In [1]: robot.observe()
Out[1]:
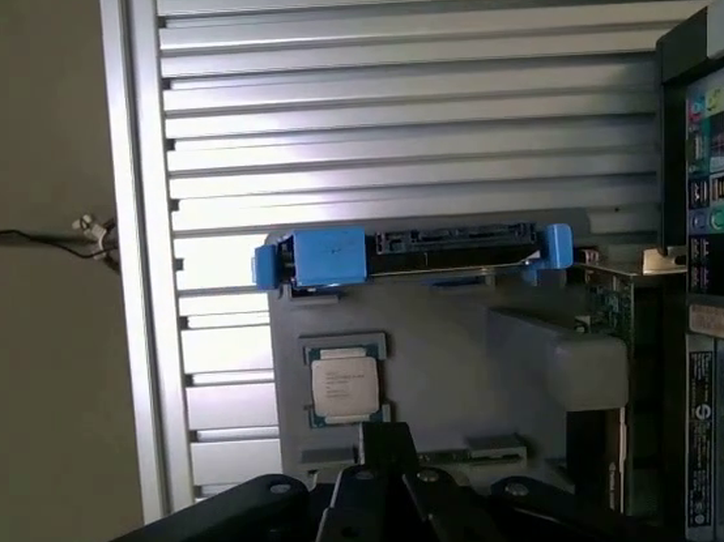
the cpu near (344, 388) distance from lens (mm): 323
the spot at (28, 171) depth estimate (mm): 1123
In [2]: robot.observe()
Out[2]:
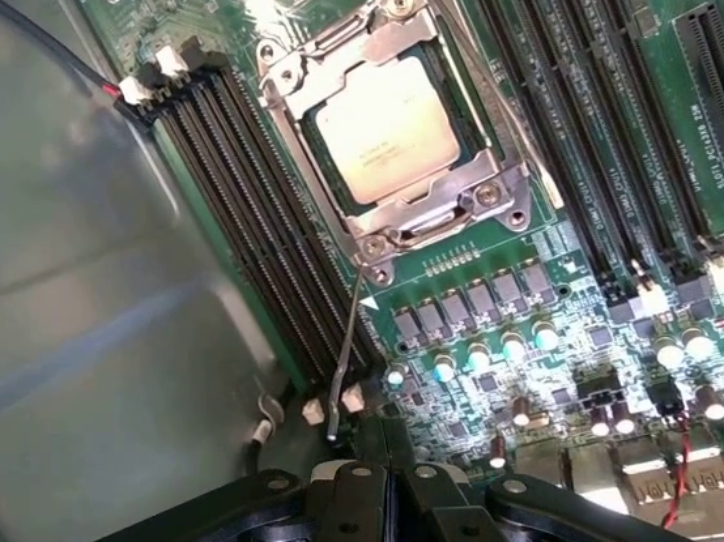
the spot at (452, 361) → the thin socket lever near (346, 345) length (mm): 44
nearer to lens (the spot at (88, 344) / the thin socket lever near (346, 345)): spot at (88, 344)
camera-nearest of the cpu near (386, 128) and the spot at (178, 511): spot at (178, 511)
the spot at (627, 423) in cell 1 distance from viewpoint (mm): 271
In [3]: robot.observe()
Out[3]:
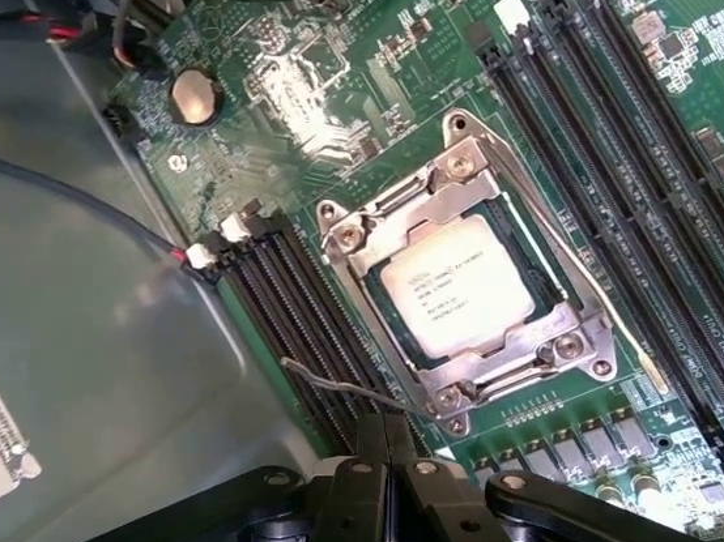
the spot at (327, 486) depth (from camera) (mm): 109
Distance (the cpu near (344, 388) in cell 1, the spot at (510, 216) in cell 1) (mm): 159
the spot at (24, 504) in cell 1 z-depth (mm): 1144
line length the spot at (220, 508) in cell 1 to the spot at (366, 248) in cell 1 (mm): 115
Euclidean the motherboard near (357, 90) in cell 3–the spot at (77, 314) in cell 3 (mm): 121
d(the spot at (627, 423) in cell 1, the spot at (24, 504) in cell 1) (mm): 1360
